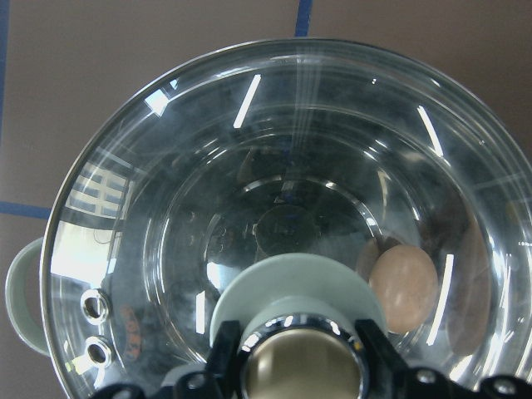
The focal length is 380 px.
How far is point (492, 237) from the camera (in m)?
0.196
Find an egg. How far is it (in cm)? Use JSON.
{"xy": [403, 278], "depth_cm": 23.7}
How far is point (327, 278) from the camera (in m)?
0.152
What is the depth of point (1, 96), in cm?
31.3
